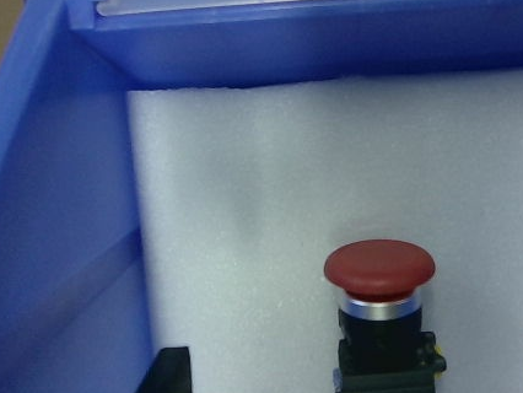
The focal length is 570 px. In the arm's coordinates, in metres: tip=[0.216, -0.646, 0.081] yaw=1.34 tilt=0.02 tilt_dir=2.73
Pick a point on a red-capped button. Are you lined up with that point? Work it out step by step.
Red-capped button: pixel (379, 329)
Spot straight below the gripper: (363, 317)
Error right in the image ≈ 0.005 m
Error up in the image ≈ -0.005 m
Image right, in the arm's axes = (cos(yaw), sin(yaw)) = (cos(1.34), sin(1.34)) = (0.229, 0.973)
Image up, in the arm's axes = (-sin(yaw), cos(yaw)) = (-0.973, 0.229)
Move = error right × image right + error up × image up = 0.005 × (0.229, 0.973) + (-0.005) × (-0.973, 0.229) = (0.006, 0.004) m
New position = tip + move = (0.216, -0.646) + (0.006, 0.004) = (0.222, -0.642) m
Distance to move = √(0.006² + 0.004²) = 0.007 m
Lined up (within 0.02 m)? 0.007 < 0.02, so yes
